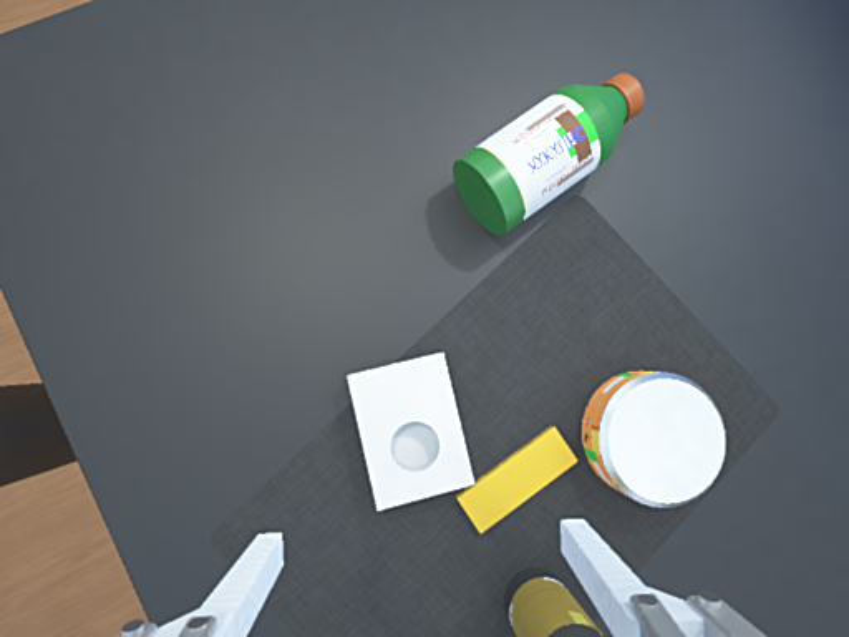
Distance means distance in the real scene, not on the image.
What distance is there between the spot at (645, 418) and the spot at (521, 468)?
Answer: 3 inches
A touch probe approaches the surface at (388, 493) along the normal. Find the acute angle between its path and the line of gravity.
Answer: 0°
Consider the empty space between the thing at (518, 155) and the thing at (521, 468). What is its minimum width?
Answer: 5 inches
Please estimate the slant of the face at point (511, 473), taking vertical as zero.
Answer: 89°
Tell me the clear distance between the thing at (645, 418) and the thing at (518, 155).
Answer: 5 inches
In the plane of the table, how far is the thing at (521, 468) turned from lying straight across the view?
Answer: 34°
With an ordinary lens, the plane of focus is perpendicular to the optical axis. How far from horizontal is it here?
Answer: 7°
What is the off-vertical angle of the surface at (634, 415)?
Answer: 90°
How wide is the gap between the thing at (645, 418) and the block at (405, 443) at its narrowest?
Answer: 3 inches
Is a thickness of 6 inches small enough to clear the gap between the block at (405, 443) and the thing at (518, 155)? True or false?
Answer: false
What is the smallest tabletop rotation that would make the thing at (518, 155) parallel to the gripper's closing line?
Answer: 34°
